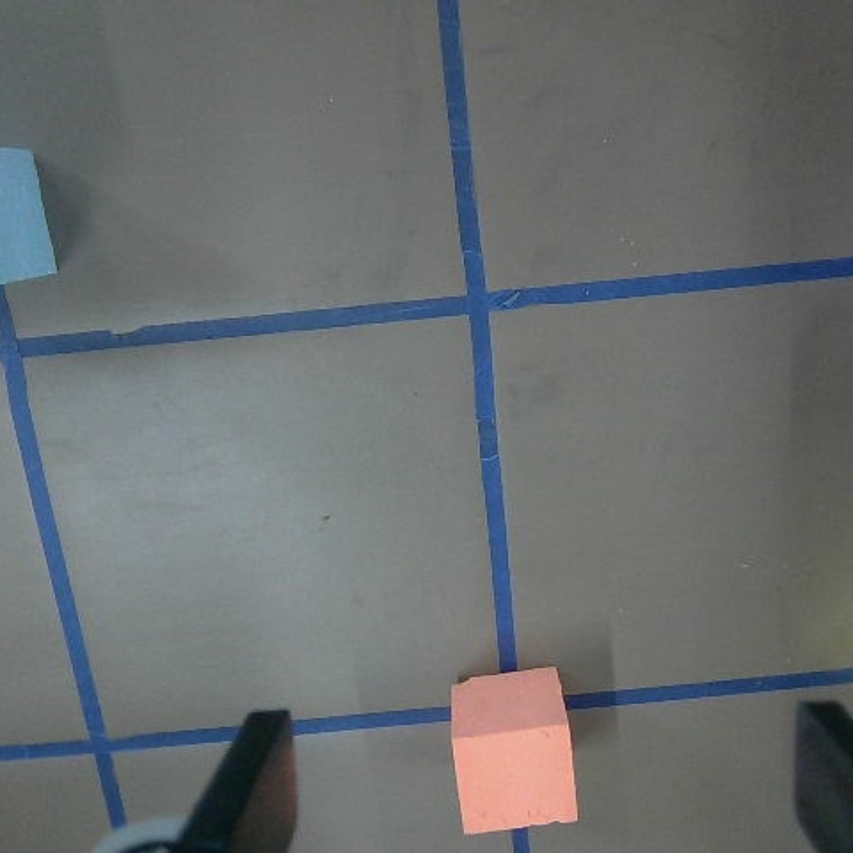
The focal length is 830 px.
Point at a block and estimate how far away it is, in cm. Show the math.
Position in the image: (512, 747)
Endpoints: (453, 758), (572, 743)
Apparent size = √((572 - 453)² + (758 - 743)²) = 120 px
Physical size ≈ 6.1 cm
Depth = focal length × physical size / apparent size = 830 × 6.1 / 120 = 42.2 cm
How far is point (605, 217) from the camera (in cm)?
41.6
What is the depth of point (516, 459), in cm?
44.7
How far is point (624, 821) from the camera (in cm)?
50.9
